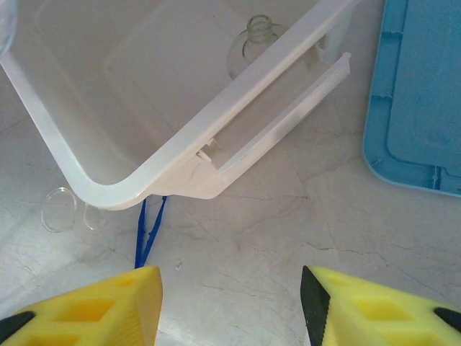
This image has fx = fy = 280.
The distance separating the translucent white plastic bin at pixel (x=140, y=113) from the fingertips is 13 in.
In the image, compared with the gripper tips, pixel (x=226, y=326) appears lower.
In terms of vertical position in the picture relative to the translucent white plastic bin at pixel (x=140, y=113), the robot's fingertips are further down.
